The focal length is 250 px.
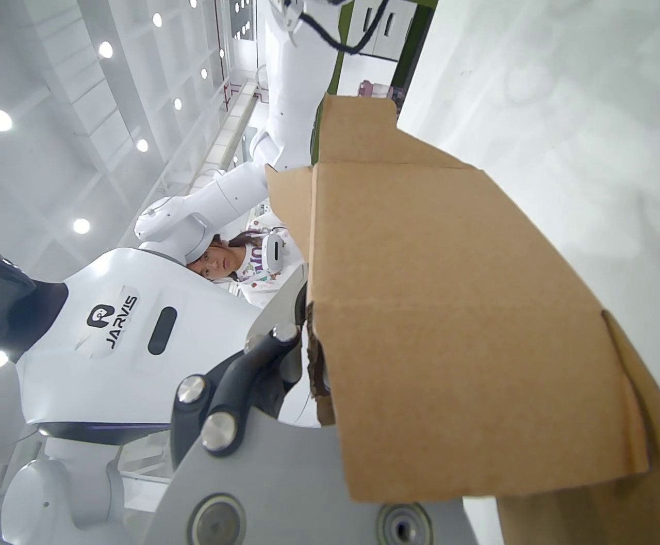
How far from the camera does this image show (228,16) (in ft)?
16.743

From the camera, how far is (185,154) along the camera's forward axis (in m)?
5.335

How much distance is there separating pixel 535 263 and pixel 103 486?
53.3cm

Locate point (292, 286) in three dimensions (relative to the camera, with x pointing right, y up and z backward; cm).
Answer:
(-1.5, -1.3, -10.7)

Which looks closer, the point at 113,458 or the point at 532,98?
the point at 532,98

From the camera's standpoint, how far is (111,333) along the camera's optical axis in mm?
298

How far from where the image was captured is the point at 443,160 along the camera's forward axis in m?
0.109

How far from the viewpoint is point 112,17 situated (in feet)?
10.593

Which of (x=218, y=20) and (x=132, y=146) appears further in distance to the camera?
(x=218, y=20)

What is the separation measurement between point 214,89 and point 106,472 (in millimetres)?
7379

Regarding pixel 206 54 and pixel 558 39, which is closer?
pixel 558 39

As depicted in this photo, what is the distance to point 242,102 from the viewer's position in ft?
19.222

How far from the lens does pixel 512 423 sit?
4.4cm

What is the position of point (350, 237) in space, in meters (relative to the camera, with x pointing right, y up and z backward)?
(0.007, 0.006, -0.075)

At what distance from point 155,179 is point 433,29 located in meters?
5.678

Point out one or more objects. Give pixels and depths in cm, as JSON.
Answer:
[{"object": "carton", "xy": [438, 320], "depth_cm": 5.6}]

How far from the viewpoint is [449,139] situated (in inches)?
14.14

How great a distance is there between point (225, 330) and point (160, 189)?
565.9 centimetres
